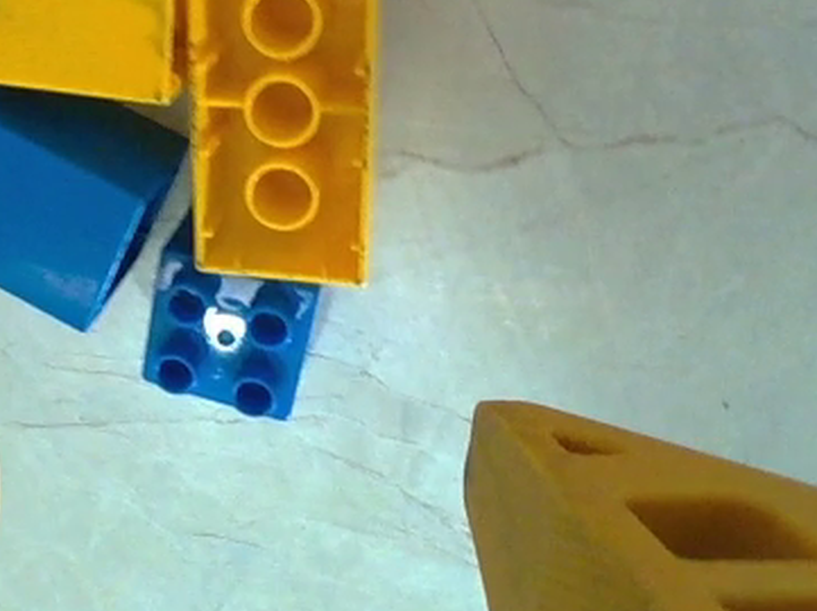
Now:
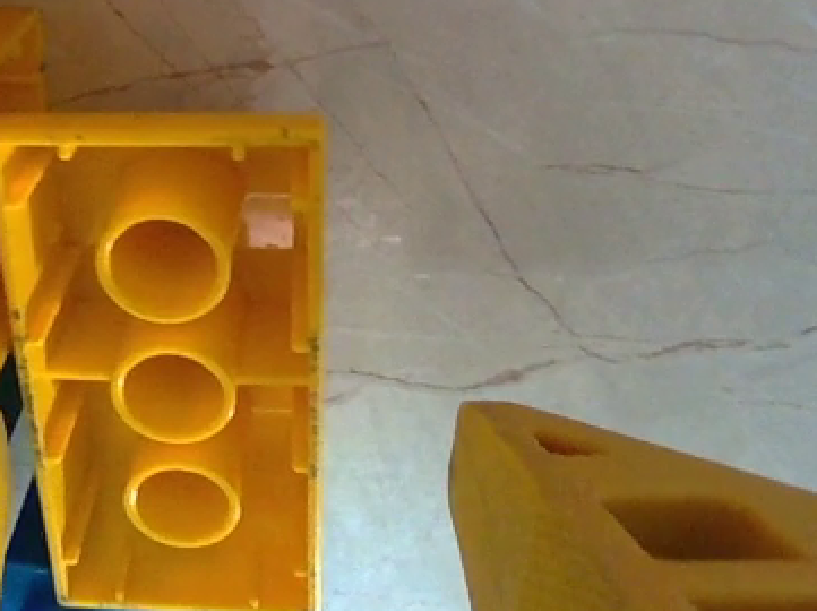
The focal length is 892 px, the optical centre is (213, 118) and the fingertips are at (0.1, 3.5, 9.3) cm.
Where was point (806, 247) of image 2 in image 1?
[713, 65]
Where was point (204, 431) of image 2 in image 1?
[299, 137]
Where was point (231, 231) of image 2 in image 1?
[321, 0]
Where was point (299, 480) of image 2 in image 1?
[356, 177]
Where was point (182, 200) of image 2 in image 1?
out of view
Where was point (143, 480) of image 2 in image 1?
[259, 176]
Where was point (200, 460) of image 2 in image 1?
[295, 162]
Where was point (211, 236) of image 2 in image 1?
[311, 0]
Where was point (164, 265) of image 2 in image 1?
[282, 24]
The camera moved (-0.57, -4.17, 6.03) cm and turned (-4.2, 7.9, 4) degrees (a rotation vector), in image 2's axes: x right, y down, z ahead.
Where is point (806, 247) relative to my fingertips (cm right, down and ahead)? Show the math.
Match in image 1: (713, 65)
Lens distortion: small
With the camera's turn undone = (713, 65) rotated by (4.2, -7.9, -4) degrees = (559, -24)
Parallax in y = -24 - 247 = -271 px
Pixels from centre = -24 - 118 = -142 px
Depth = (focal length · move down - pixels from centre · move ahead) / parallax = (892 · (-4.17) - (-142) · 6.03) / (-271) = (-3719.64 - (-856.26)) / (-271) = -2863.38 / (-271) = 10.6 cm
Right of the camera = (x - centre x) · depth / focal length = (806 - 213) · 10.6 / 892 = 7.0 cm
Down from the camera = (y - centre y) · depth / focal length = (247 - 118) · 10.6 / 892 = 1.5 cm
Offset = (right, down, depth) - fingertips = (7.0, 1.5, 10.6) - (0.1, 3.5, 9.3) = (6.9, -2.0, 1.3) cm
Is that point where the fingertips would close? no
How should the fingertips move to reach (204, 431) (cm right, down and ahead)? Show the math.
Match in image 1: (299, 137)
Lens distortion: small
With the camera's turn undone = (299, 137) rotated by (4.2, -7.9, -4) degrees = (175, 70)
Parallax in y = 70 - 431 = -361 px
Pixels from centre = 70 - 118 = -48 px
Depth = (focal length · move down - pixels from centre · move ahead) / parallax = (892 · (-4.17) - (-48) · 6.03) / (-361) = (-3719.64 - (-289.44)) / (-361) = -3430.2 / (-361) = 9.5 cm
Right of the camera = (x - centre x) · depth / focal length = (204 - 213) · 9.5 / 892 = -0.1 cm
Down from the camera = (y - centre y) · depth / focal length = (431 - 118) · 9.5 / 892 = 3.3 cm
Offset = (right, down, depth) - fingertips = (-0.1, 3.3, 9.5) - (0.1, 3.5, 9.3) = (-0.2, -0.2, 0.2) cm
Is that point where the fingertips would close? yes
